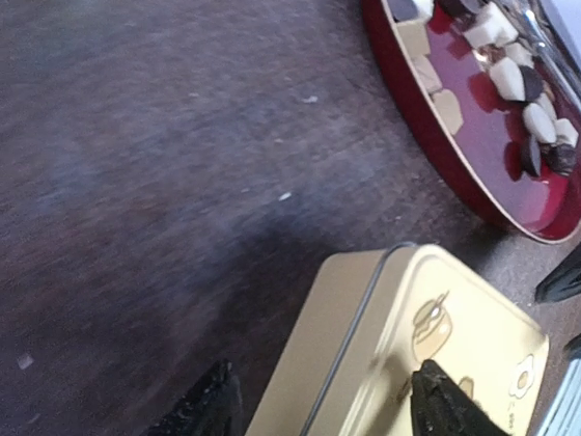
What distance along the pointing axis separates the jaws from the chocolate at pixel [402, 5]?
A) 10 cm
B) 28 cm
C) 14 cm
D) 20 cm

C)

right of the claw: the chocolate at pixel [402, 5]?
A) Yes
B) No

A)

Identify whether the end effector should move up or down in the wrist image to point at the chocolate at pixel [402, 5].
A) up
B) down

A)

